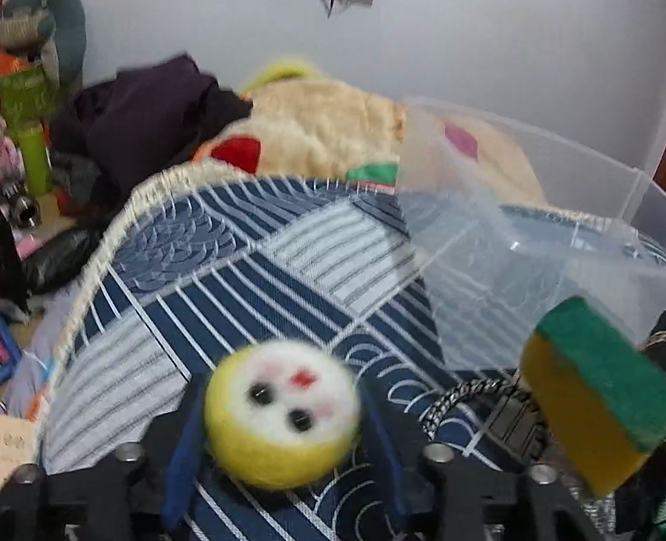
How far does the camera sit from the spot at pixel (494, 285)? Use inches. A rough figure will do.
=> Its depth is about 5 inches.
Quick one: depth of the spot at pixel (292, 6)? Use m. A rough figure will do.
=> I'd estimate 1.12 meters.
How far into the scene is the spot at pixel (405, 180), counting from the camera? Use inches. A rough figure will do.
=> I'd estimate 9 inches.
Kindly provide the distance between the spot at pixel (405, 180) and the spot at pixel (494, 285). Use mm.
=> My estimate is 125 millimeters.
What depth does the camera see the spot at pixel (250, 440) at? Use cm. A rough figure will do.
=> Around 9 centimeters.
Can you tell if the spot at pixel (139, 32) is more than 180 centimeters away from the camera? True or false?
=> False
